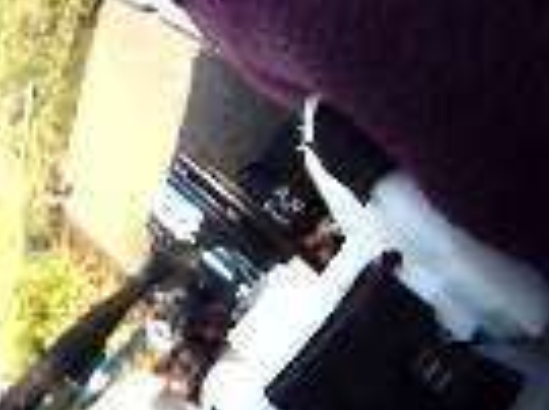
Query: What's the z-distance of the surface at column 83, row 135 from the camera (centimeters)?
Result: roughly 150.9 cm
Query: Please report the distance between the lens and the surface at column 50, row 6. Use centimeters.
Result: roughly 120.8 cm
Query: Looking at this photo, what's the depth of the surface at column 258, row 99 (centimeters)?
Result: roughly 112.9 cm
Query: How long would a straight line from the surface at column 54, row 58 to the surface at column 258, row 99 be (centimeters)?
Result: roughly 123.9 cm
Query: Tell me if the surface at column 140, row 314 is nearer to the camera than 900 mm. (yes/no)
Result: no
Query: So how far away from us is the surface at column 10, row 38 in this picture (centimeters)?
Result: roughly 140.6 cm
